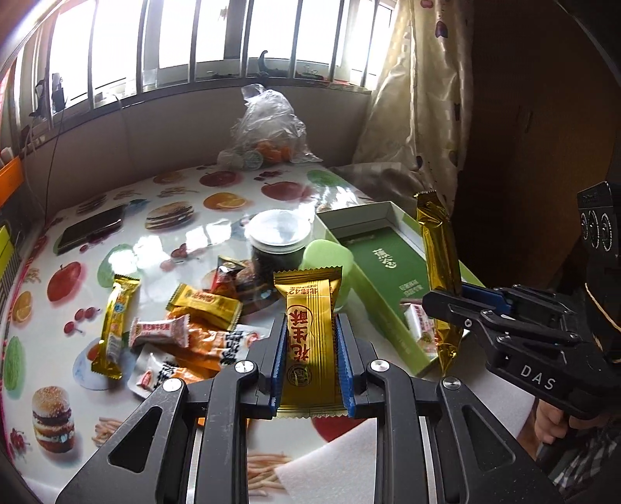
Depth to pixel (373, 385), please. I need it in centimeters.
7.2 cm
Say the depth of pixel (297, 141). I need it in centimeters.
48.2 cm
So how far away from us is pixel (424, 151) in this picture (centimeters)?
59.0 cm
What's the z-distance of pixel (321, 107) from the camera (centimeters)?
63.1 cm
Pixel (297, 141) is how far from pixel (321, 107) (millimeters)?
268 mm
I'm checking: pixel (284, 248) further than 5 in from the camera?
yep
